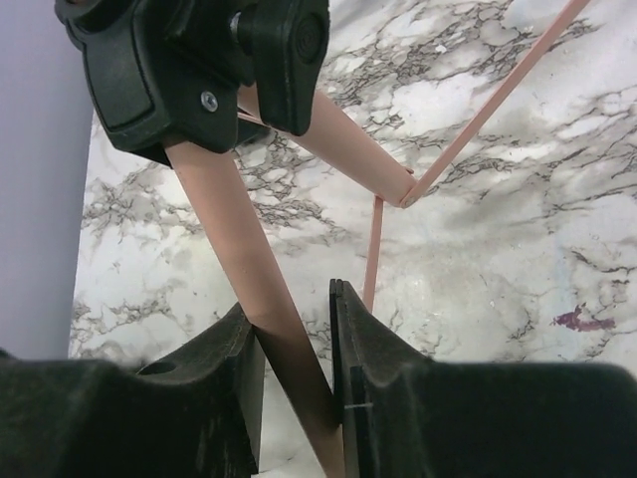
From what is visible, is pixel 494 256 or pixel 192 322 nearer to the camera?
pixel 494 256

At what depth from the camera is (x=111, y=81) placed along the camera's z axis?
8.1 cm

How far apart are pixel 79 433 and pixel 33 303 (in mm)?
563

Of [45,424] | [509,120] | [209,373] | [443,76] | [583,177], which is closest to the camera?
[45,424]

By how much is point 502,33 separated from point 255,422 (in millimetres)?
275

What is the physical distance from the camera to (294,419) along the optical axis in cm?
28.9

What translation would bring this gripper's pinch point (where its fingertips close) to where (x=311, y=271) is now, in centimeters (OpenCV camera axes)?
(-0.2, 0.3, 15.2)

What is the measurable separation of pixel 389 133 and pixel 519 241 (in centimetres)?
11.7

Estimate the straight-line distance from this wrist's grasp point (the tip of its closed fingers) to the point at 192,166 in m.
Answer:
0.076

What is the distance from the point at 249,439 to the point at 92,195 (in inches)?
19.67

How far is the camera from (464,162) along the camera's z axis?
0.829ft

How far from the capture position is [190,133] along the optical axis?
3.30 inches

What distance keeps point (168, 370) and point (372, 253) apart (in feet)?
0.688

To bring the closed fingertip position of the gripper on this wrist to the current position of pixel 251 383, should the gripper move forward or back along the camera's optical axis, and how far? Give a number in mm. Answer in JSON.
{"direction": "back", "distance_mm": 56}

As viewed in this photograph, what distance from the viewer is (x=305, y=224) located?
0.311 m

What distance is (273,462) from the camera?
0.958 ft

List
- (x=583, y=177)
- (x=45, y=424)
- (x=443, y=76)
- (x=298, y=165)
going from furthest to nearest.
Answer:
1. (x=298, y=165)
2. (x=443, y=76)
3. (x=583, y=177)
4. (x=45, y=424)

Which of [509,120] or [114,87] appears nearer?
[114,87]

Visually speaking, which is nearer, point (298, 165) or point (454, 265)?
point (454, 265)

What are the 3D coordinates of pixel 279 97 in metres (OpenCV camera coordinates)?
(-0.011, -0.038, 0.101)

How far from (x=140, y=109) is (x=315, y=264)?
227 mm

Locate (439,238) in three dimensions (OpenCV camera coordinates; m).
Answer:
(0.077, -0.002, 0.253)

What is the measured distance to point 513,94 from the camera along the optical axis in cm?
24.4

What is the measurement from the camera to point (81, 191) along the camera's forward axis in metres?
0.545

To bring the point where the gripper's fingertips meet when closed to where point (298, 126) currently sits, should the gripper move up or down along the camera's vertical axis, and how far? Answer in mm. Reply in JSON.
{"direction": "up", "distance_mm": 50}

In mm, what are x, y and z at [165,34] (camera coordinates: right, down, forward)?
(-34, -45, 84)

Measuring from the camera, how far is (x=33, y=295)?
482 mm
